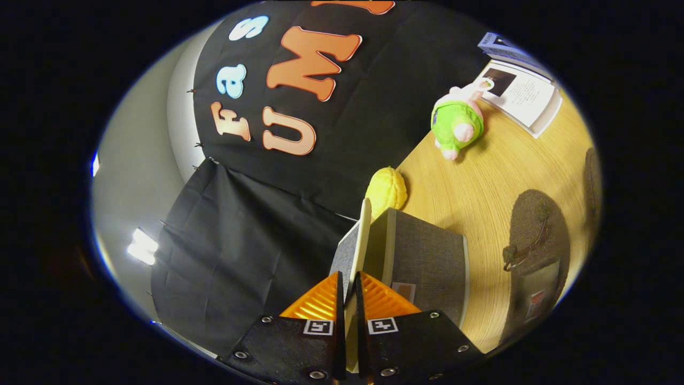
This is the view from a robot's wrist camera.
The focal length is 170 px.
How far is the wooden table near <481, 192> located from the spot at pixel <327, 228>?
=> The straight-line distance between the wooden table near <481, 192> and the spot at pixel <327, 228> is 834 mm.
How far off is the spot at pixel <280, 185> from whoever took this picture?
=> From where the picture was taken, the spot at pixel <280, 185> is about 1146 mm away.
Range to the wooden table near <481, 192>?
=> The range from the camera to the wooden table near <481, 192> is 248 mm.
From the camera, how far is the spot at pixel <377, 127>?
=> The scene depth at the spot at pixel <377, 127> is 624 mm.
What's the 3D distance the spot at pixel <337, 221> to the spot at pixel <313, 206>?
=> The straight-line distance between the spot at pixel <337, 221> and the spot at pixel <313, 206> is 180 mm.
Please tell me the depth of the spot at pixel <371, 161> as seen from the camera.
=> Measured from the camera, the spot at pixel <371, 161> is 782 mm away.
